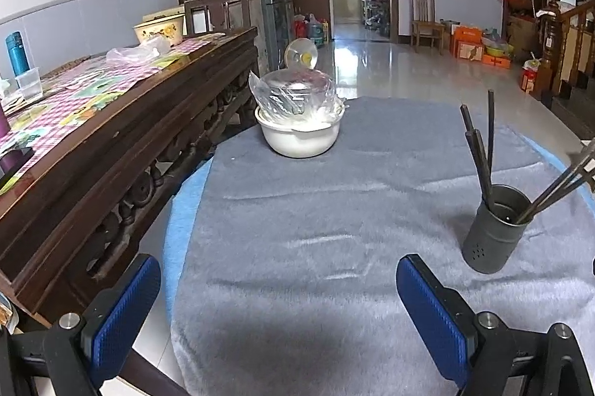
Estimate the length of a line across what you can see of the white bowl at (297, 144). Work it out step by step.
Physical size ≈ 15.1 cm
Edges: (263, 133), (338, 132)
Size in pixels = √((338 − 263)² + (133 − 132)²) = 75 px
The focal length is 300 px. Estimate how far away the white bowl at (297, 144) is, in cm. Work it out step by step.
Depth = focal length × physical size / size in pixels = 300 × 15.1 / 75 = 60.4 cm
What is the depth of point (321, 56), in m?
3.617
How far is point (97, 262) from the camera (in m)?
0.387
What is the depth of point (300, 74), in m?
0.575
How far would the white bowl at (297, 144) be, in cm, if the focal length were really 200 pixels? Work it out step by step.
Depth = focal length × physical size / size in pixels = 200 × 15.1 / 75 = 40.3 cm
